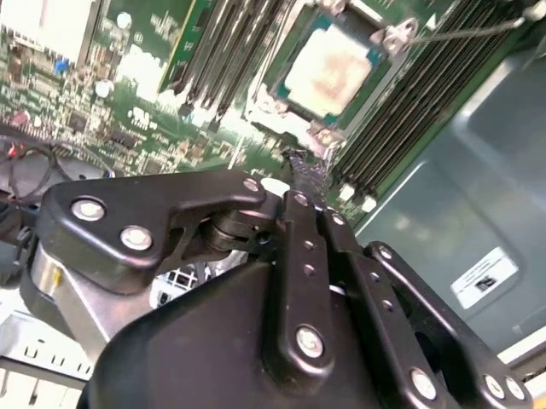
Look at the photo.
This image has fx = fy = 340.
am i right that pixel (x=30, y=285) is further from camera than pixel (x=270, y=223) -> no
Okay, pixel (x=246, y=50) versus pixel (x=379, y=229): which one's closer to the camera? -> pixel (x=246, y=50)
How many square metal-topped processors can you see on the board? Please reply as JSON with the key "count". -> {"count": 1}
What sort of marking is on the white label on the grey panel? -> It has dark printed markings, too blurry to read.
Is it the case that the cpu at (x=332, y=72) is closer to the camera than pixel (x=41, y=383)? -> yes
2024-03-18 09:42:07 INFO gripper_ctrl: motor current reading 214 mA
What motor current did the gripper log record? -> The log recorded a motor current of 214 mA.
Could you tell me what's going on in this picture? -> A black robotic hand or gripper with jointed fingers is held over a green circuit board. The board has a square processor and rows of long dark slots, and a grey panel with a white label lies off to the right.
